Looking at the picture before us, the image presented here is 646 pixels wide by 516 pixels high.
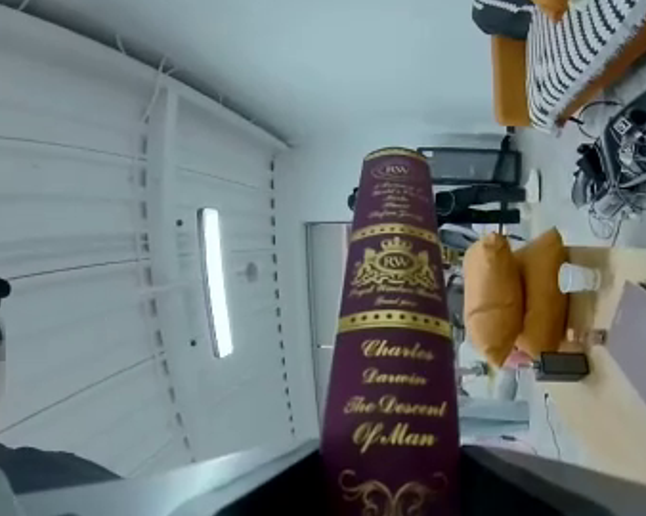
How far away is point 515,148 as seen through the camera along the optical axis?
270.6 centimetres

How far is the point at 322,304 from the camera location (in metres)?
4.240

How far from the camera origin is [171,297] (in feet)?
7.468

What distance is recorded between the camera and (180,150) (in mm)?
2531

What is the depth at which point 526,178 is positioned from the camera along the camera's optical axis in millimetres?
2382

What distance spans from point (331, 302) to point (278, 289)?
31.04 inches

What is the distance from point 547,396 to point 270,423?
3.515 meters

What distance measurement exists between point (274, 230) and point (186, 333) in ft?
6.533

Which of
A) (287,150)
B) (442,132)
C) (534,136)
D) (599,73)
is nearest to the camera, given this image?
(599,73)

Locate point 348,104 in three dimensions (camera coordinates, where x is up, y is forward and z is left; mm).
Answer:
(1570, 2859, -206)

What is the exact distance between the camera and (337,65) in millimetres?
2186

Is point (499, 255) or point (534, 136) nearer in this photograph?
point (499, 255)

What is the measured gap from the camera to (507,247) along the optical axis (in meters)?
0.705

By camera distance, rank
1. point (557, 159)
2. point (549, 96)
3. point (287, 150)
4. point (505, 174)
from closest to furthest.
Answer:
point (549, 96) < point (557, 159) < point (505, 174) < point (287, 150)

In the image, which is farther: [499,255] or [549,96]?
[549,96]

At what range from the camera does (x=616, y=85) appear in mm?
836

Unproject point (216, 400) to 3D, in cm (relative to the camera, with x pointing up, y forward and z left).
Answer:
(-141.4, 278.4, 115.4)

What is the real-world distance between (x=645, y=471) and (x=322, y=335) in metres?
4.185

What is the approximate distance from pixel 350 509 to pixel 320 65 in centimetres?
267.7

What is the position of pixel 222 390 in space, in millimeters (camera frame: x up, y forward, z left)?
(-1355, 2888, 1115)

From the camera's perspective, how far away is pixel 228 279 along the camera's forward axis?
10.412 feet

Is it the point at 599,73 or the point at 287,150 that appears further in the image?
the point at 287,150

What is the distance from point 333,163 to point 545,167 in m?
2.551
